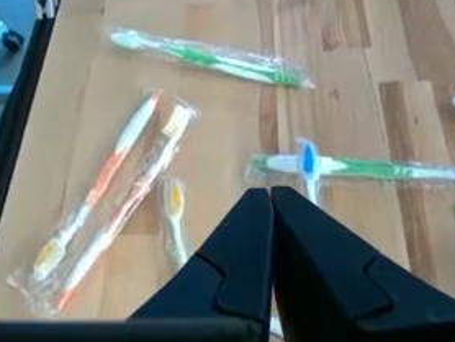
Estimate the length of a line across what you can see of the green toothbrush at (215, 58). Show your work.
Physical span: about 19.8 cm
Edges: (110, 34), (306, 79)
Span in pixels = sqrt((306 - 110)^2 + (79 - 34)^2) = 201 px
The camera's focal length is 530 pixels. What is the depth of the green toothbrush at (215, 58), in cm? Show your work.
Depth = focal length * physical span / span in pixels = 530 * 19.8 / 201 = 52.2 cm
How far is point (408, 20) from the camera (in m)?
0.493
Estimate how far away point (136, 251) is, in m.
0.396
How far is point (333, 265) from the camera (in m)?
0.070
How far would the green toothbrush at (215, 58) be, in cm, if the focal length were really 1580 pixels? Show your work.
Depth = focal length * physical span / span in pixels = 1580 * 19.8 / 201 = 155.6 cm
